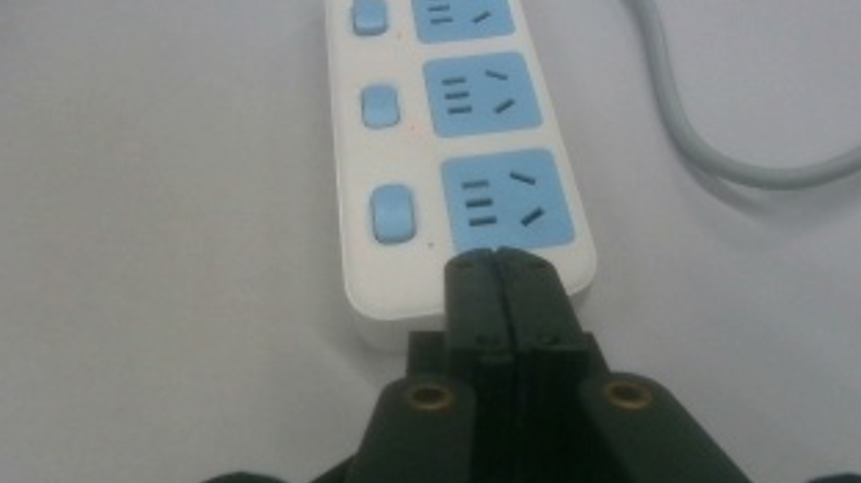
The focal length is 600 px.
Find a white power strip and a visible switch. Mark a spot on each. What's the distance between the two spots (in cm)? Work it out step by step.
White power strip: at (456, 183), depth ≈ 17.7 cm
Visible switch: at (396, 222), depth ≈ 16.9 cm
Offset in the image plane ≈ 2.1 cm
Depth offset = 17.7 - 16.9 = 0.8 cm
Total distance = √(offset in the image plane² + depth offset²) = √(2.1² + 0.8²) = 2.2 cm
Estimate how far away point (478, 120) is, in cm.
18.9
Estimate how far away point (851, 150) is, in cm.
20.2
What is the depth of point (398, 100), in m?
0.194
